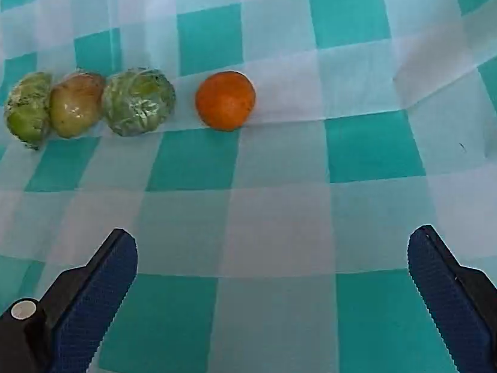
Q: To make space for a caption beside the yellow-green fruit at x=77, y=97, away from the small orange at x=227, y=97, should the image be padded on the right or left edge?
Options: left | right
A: left
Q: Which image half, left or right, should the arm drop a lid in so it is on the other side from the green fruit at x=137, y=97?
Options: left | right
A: right
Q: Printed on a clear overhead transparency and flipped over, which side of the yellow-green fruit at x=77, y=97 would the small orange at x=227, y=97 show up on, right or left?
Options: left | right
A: left
